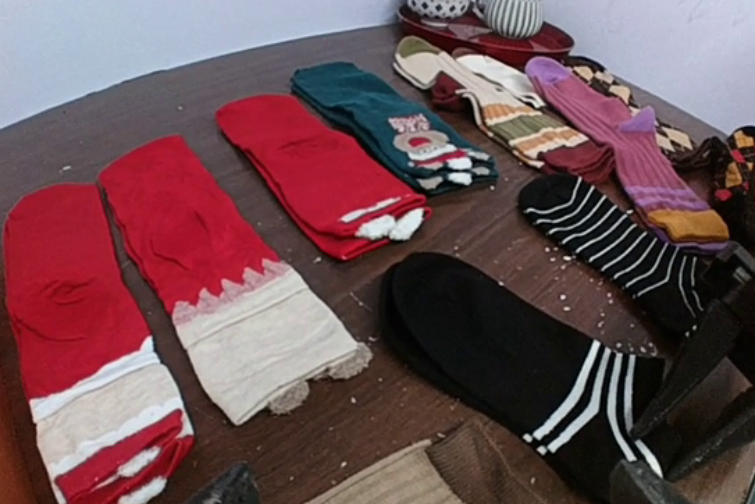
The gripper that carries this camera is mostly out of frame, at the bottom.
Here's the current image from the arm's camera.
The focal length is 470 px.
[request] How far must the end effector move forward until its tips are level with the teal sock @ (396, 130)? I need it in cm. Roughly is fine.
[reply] 34 centimeters
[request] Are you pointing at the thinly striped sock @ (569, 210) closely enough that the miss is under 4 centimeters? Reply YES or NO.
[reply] NO
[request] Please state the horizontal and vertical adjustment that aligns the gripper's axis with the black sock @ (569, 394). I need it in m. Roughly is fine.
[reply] Right 0.07 meters, down 0.08 meters
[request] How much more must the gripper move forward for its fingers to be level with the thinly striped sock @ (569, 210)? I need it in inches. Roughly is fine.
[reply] 11 inches
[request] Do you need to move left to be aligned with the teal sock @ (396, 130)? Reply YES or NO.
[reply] YES
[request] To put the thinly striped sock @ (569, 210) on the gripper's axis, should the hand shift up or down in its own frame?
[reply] Down
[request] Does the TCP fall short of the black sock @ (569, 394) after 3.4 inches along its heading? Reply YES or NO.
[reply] YES
